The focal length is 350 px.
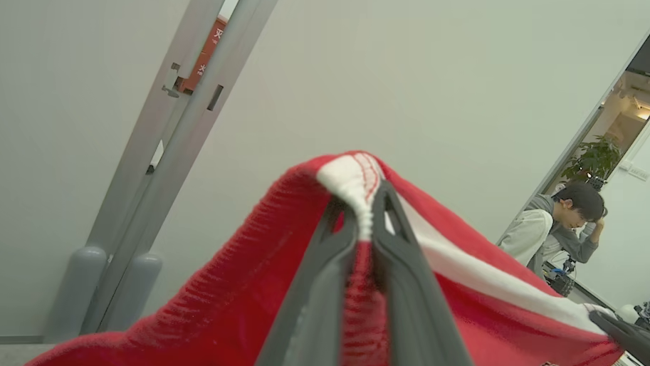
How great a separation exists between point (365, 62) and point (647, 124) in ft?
13.65

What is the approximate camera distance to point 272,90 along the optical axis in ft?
1.56

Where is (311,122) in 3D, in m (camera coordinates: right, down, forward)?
(-0.019, -0.093, 0.528)

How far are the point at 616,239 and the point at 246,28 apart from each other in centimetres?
410.3

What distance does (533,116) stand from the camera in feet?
2.70

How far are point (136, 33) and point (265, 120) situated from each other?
0.598 ft

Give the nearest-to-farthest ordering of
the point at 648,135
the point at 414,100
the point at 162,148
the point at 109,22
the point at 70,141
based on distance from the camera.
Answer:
the point at 109,22 < the point at 70,141 < the point at 162,148 < the point at 414,100 < the point at 648,135

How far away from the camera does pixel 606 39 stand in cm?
82.4

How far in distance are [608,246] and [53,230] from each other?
422.6 cm

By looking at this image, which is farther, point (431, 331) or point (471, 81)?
point (471, 81)

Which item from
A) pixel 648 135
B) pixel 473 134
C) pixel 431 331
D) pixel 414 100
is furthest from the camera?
pixel 648 135

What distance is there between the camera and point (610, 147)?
132.73 inches

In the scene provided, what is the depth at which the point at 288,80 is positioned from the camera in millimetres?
479

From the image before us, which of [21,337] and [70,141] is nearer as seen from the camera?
[70,141]

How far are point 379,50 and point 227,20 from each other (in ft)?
0.75

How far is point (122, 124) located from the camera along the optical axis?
1.367 feet

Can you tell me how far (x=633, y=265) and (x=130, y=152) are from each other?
164.04 inches

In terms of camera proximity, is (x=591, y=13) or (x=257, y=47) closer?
(x=257, y=47)

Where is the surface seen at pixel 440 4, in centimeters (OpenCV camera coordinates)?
(18.6, -28.8, 53.6)

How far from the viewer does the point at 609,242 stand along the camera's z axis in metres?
3.21

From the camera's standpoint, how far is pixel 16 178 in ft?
1.30

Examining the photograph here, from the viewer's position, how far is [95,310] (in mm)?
515

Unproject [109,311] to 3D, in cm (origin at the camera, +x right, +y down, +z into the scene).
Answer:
(-31.4, 18.8, 52.6)
